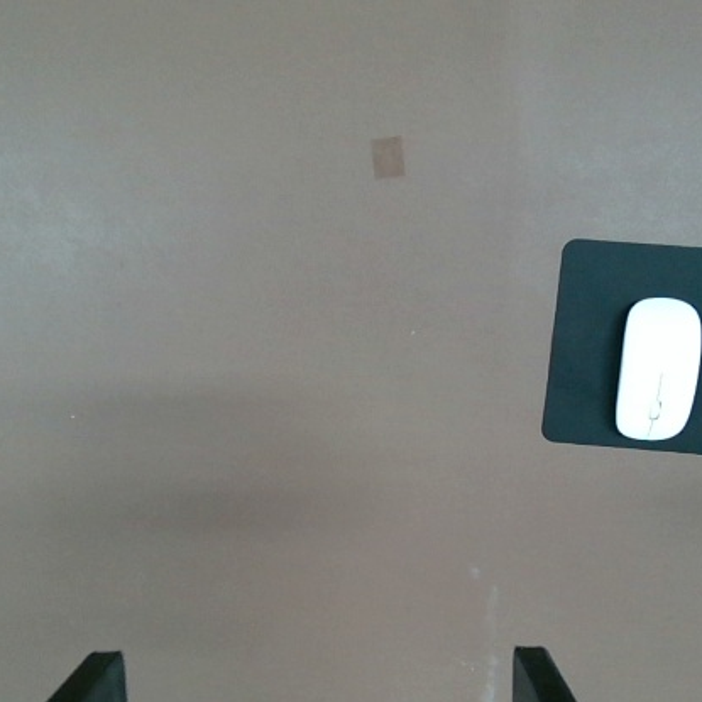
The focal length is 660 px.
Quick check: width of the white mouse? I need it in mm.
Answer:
Approx. 59 mm.
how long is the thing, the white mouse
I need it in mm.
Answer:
Approx. 111 mm.
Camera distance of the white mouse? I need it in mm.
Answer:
Approx. 496 mm.
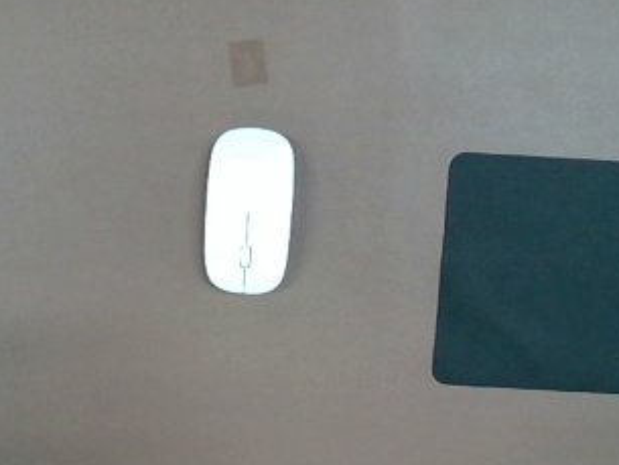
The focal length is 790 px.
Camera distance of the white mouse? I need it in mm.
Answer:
Approx. 528 mm.
